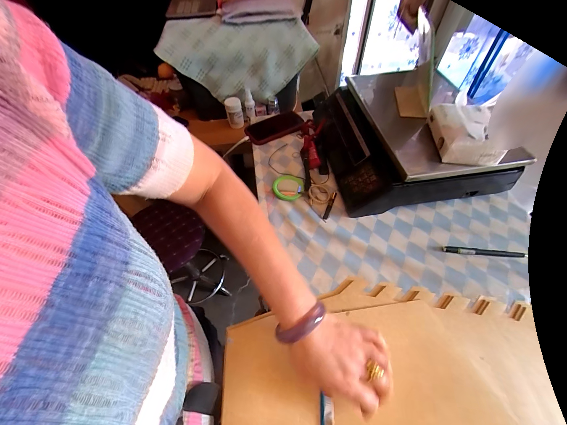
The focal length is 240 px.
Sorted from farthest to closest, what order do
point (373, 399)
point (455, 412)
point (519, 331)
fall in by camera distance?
point (519, 331) → point (455, 412) → point (373, 399)

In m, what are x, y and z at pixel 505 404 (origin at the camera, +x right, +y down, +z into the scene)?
(0.279, 0.242, 0.302)

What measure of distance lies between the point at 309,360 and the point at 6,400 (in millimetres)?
233

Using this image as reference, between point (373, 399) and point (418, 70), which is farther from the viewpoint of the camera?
point (418, 70)

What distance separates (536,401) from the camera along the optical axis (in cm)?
30.7

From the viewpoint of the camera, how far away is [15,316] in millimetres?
111

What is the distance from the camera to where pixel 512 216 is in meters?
0.473

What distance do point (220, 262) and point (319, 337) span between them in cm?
111.0

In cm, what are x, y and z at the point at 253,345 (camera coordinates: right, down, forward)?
(-4.3, 19.3, 34.7)

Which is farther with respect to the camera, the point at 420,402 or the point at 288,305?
the point at 420,402

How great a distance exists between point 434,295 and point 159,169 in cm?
43.0

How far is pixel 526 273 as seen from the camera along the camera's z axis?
40.2 centimetres

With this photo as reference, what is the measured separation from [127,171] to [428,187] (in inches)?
17.88

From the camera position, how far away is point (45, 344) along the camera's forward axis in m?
0.114

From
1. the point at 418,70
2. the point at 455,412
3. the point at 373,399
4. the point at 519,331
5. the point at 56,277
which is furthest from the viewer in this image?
the point at 418,70

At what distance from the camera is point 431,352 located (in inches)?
13.33

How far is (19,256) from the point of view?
11.7cm

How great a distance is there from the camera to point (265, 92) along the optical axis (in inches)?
32.57

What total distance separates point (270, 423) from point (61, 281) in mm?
300

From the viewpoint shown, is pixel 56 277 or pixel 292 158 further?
pixel 292 158

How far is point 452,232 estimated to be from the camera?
448mm

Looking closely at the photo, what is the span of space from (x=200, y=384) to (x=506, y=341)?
1.401ft

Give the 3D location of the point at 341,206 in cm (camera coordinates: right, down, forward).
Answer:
(11.9, -1.2, 49.3)
